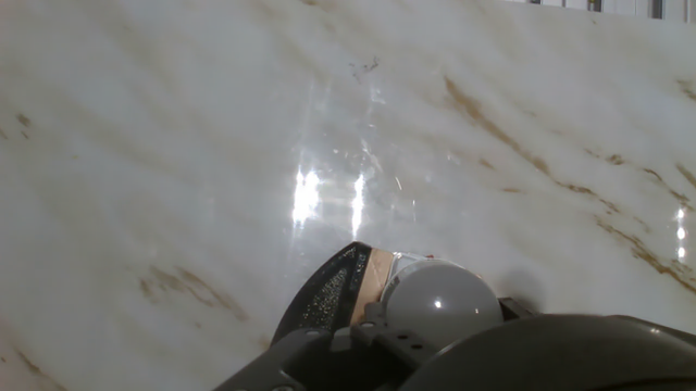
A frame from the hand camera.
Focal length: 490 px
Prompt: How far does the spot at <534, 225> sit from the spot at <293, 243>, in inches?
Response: 6.5 inches.

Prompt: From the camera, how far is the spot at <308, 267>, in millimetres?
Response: 329 millimetres.

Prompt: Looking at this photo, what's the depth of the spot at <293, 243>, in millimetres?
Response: 331 millimetres.

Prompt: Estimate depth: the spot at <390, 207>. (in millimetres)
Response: 336 millimetres.

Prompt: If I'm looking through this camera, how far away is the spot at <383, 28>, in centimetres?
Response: 35.4 centimetres.

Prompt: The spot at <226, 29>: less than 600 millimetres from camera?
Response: Yep.

